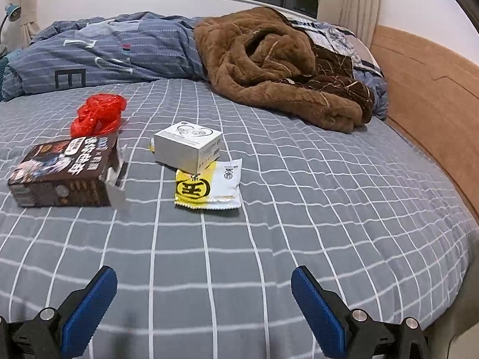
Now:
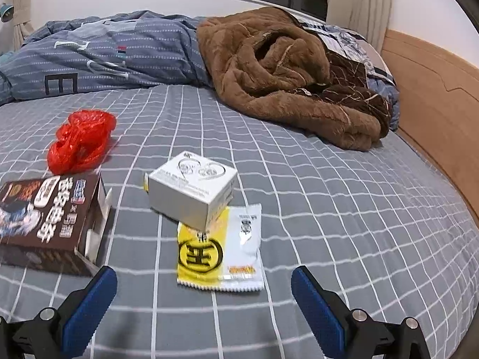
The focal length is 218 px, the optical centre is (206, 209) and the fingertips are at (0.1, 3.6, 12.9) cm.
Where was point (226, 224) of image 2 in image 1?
[214, 170]
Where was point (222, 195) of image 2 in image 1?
[210, 147]
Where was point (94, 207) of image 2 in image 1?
[114, 154]
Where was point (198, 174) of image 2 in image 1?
[192, 133]
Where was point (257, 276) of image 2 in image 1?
[236, 200]
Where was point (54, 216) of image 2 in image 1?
[82, 158]
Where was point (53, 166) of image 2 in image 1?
[76, 135]
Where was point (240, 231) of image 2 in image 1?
[224, 174]
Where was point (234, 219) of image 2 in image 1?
[220, 168]
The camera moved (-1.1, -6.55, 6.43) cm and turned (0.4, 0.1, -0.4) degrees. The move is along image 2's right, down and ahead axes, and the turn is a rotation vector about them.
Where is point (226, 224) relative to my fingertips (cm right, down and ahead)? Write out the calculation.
Match in image 1: (214, 170)
Lens distortion: small
With the camera's turn undone = (214, 170) rotated by (-0.4, -0.1, 0.4) degrees = (214, 172)
Disparity in y = 172 - 224 = -52 px
Pixels from centre = 172 - 209 = -37 px
Depth = (focal length * move down - pixels from centre * move ahead) / disparity = (218 * (-6.55) - (-37) * 6.43) / (-52) = (-1427.9 - (-237.91)) / (-52) = -1189.99 / (-52) = 22.9 cm
Right of the camera = (x - centre x) * depth / focal length = (226 - 206) * 22.9 / 218 = 2.1 cm
Down from the camera = (y - centre y) * depth / focal length = (224 - 209) * 22.9 / 218 = 1.6 cm
From the fingertips = (right, down, depth) - fingertips = (2.1, 1.6, 22.9) - (0.1, 3.6, 12.9) = (2.0, -2.0, 10.0) cm
Between the fingers? no
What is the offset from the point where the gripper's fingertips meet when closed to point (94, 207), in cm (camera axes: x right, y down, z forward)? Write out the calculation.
Match in image 1: (114, 154)
Lens distortion: too large to triangulate
Estimated depth ~ 18.2 cm
Right of the camera ~ -10.2 cm
Down from the camera ~ -0.2 cm
From the fingertips = (right, down, depth) - fingertips = (-10.2, -0.2, 18.2) - (0.1, 3.6, 12.9) = (-10.3, -3.8, 5.3) cm
Between the fingers? no
